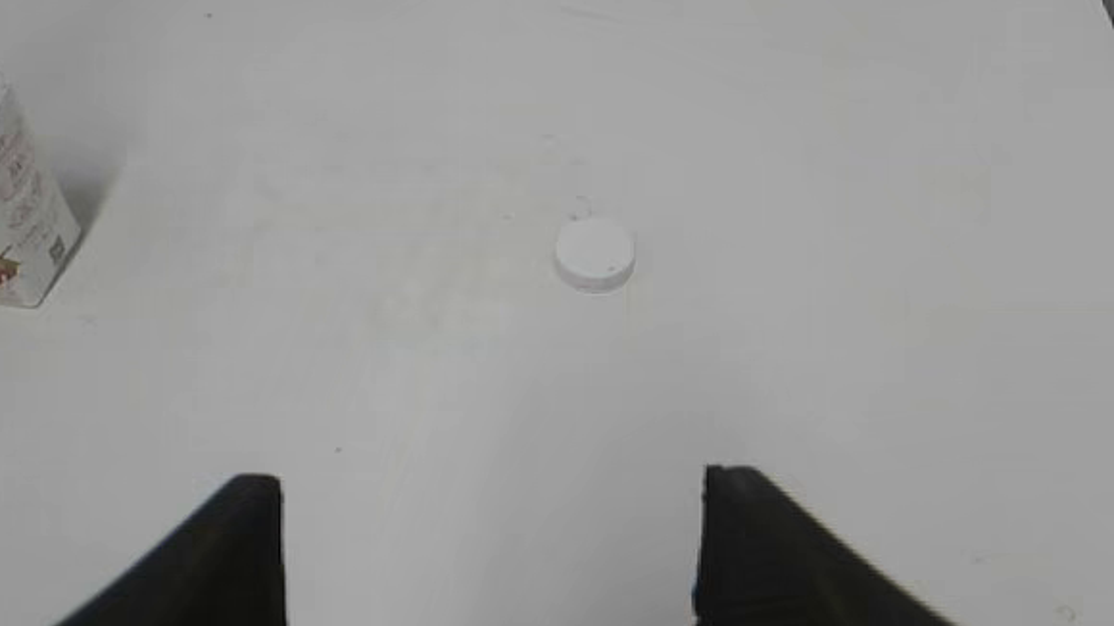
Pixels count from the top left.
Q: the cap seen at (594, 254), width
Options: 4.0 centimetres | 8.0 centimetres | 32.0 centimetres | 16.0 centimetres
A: 4.0 centimetres
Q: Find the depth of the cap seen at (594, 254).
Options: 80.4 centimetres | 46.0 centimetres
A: 46.0 centimetres
